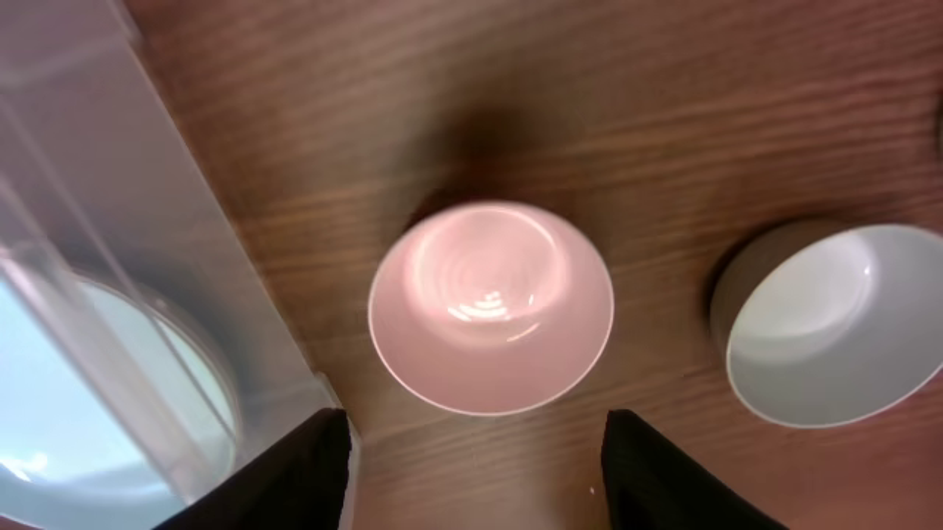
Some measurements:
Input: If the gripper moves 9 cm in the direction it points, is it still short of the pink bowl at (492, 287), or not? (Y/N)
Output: Y
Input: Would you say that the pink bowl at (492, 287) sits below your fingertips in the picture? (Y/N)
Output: N.
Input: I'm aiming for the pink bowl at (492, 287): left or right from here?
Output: My answer: right.
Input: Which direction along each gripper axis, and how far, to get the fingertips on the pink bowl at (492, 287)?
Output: Move the gripper 1.4 cm to the right, 5.7 cm down and 17.4 cm forward.
